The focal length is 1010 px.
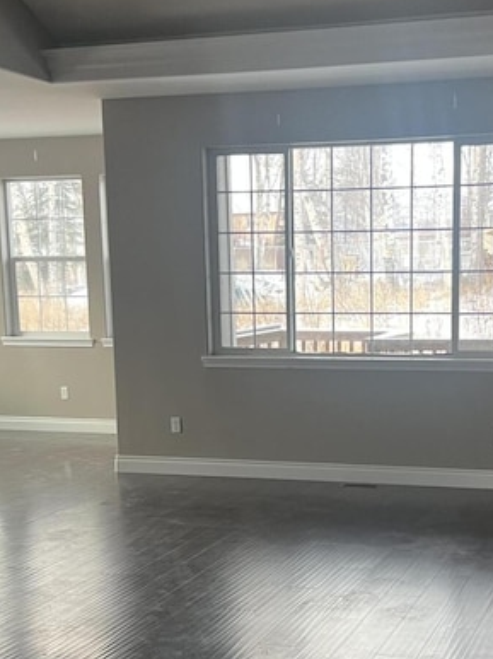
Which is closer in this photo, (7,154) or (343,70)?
(343,70)

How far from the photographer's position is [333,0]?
21.3 feet

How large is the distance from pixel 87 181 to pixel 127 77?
2.82m

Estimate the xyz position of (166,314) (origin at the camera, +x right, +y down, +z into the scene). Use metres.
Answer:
(-0.61, -0.10, 7.95)

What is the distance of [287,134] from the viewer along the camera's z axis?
7570 millimetres

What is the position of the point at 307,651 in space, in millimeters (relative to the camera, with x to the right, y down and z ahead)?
(248, 1320, 4049)

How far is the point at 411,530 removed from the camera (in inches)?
236

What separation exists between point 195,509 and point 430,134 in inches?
121

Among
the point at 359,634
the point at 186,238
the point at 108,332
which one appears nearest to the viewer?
the point at 359,634

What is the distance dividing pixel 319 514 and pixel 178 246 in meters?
2.48

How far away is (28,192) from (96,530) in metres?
4.87

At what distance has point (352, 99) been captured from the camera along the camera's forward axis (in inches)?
291

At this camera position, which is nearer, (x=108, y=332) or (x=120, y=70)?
(x=120, y=70)

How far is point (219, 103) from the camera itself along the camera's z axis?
7701 millimetres

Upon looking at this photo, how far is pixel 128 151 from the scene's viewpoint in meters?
7.96

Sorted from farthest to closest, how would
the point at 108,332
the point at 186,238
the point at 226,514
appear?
the point at 108,332 > the point at 186,238 > the point at 226,514

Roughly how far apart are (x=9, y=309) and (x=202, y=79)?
4155 mm

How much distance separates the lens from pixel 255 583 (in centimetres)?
505

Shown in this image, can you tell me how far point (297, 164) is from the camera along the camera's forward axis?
7.63 m

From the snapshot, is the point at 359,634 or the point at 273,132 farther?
the point at 273,132

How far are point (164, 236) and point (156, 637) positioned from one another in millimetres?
4142

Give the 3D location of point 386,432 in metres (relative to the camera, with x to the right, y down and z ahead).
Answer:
(1.03, 0.76, 7.36)

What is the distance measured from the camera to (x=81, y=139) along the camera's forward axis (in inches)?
391
